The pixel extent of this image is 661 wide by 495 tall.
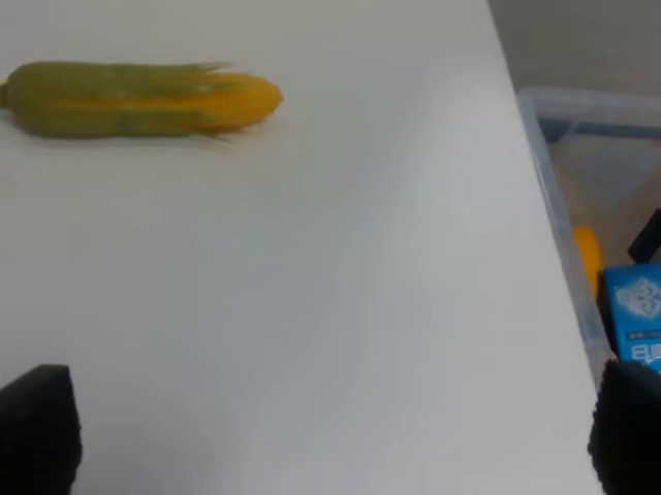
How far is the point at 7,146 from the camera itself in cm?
44.7

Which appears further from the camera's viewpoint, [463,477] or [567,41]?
[567,41]

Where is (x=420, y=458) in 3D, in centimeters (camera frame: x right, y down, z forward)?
(5.3, 12.6, 37.8)

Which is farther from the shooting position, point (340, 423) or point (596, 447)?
point (340, 423)

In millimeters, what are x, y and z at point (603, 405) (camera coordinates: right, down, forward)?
(51, 30, 119)

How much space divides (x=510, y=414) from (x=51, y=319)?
0.955 feet

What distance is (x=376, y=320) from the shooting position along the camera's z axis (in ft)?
1.390

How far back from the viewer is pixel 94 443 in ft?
1.145

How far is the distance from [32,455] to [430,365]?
1.102 feet

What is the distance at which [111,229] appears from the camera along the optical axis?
424 millimetres

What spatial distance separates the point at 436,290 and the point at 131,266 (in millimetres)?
208

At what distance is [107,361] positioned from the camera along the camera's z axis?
37.5 centimetres

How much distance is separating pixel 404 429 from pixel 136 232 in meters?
0.218

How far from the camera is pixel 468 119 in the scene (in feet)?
1.806

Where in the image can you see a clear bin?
(594, 206)

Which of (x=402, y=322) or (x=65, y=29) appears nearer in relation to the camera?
(x=402, y=322)

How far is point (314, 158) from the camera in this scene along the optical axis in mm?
493

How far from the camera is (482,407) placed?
1.322ft
